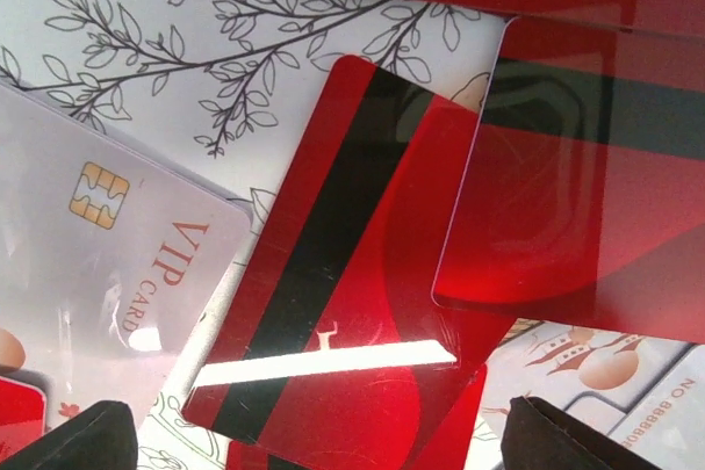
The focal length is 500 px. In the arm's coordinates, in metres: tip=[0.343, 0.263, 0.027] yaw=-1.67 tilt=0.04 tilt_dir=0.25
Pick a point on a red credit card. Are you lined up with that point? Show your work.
Red credit card: pixel (628, 229)
Where the gripper would land: (326, 373)
Error right in the image ≈ 0.058 m
Error up in the image ≈ 0.033 m
Image right, in the arm's axes = (cos(yaw), sin(yaw)) = (cos(-1.67), sin(-1.67)) = (-0.099, -0.995)
Image up, in the arm's axes = (-sin(yaw), cos(yaw)) = (0.995, -0.099)
Move = error right × image right + error up × image up = 0.058 × (-0.099, -0.995) + 0.033 × (0.995, -0.099) = (0.027, -0.061) m
Target = tip + move = (0.343, 0.263) + (0.027, -0.061) = (0.370, 0.202) m
Length of the move = √(0.027² + (-0.061)²) = 0.067 m
Lined up (within 0.02 m)? 0.067 ≥ 0.02, so no
